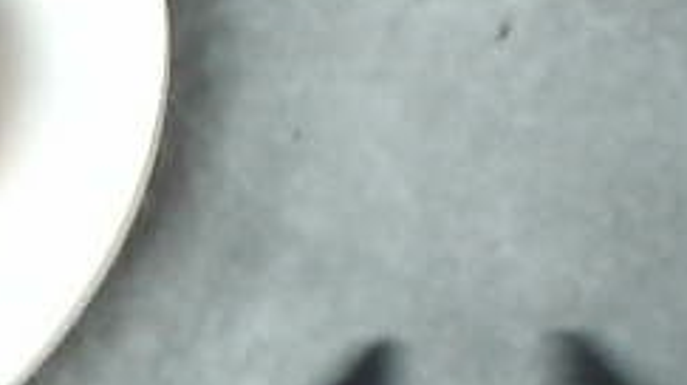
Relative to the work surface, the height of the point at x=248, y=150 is 0 centimeters.
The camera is 27 centimeters above the work surface.
